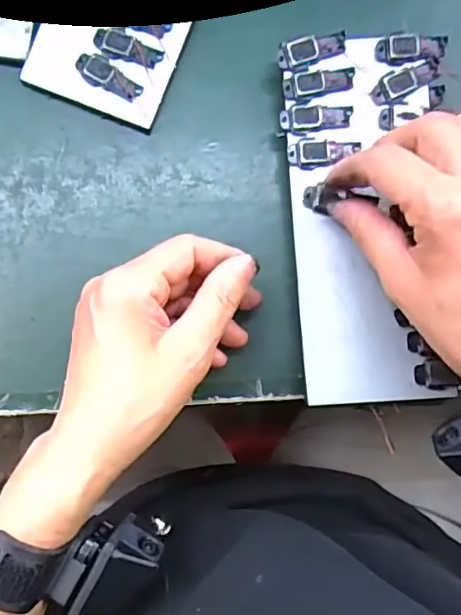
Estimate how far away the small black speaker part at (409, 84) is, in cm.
31.5
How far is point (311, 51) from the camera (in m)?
0.311
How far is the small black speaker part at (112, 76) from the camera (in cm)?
32.6
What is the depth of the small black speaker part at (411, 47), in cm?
31.5
